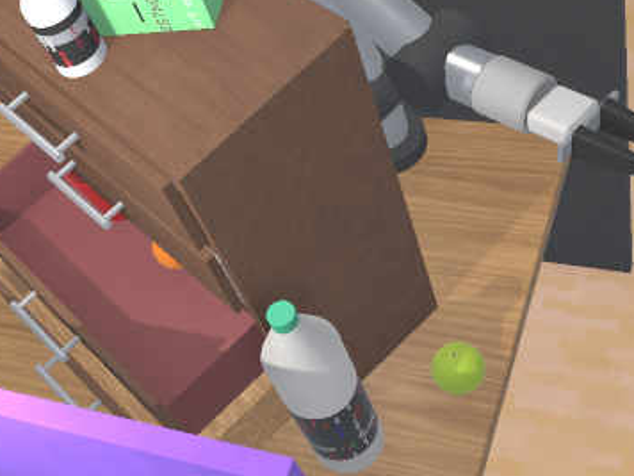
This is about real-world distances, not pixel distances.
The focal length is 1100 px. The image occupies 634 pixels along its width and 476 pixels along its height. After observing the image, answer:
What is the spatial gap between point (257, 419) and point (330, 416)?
0.148 metres

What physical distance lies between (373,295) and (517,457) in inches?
37.67

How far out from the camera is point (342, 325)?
1.288 m

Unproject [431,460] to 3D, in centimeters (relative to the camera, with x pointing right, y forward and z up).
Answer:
(13.7, 130.8, -26.5)

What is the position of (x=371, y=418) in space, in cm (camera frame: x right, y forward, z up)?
(6.3, 127.6, -20.9)

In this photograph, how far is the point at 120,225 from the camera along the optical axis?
1.451 metres

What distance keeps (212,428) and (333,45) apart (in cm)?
57.4

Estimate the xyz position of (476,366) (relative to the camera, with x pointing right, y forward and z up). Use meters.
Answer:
(0.188, 1.310, -0.152)

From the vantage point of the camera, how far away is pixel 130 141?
1.012 metres

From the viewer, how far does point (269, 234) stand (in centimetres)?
110.0

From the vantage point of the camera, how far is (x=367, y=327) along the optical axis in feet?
4.362

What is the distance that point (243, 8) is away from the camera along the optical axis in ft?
3.528

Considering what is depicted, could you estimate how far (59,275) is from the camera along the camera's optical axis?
1429 mm

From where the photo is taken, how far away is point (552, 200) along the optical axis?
1.476m

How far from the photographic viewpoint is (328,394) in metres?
1.166
